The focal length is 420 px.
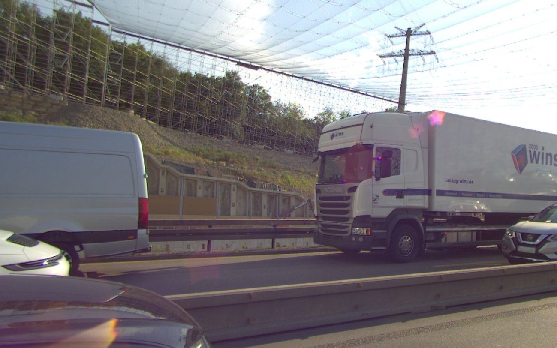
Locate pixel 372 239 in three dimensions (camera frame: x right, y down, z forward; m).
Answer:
(2.34, 1.57, 10.31)

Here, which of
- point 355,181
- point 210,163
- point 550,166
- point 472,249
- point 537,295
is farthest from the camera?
point 210,163

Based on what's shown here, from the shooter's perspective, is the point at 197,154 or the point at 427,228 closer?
the point at 427,228

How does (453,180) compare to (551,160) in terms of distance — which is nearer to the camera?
(453,180)

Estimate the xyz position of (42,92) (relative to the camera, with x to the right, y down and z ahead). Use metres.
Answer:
(-34.58, -11.33, 65.22)

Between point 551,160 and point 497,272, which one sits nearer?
point 497,272

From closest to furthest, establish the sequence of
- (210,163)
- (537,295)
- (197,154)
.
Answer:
1. (537,295)
2. (210,163)
3. (197,154)

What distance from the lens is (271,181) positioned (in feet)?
212

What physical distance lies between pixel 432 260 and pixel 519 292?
359 cm

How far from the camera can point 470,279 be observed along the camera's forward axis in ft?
20.7

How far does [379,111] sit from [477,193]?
4.17 metres

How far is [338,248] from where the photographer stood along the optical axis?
12.6m

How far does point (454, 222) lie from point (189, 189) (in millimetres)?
48648

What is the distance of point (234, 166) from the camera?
69136 millimetres

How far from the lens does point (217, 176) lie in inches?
2307

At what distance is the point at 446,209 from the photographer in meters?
11.5

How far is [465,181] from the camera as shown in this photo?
39.1 feet

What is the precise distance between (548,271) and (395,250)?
3707mm

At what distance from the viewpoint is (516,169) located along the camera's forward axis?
13.2 m

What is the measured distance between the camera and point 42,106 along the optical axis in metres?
64.0

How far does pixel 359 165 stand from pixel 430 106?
2.57 metres

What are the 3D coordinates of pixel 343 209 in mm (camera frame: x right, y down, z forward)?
(1667, 876, 10649)

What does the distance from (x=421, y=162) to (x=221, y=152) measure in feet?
229
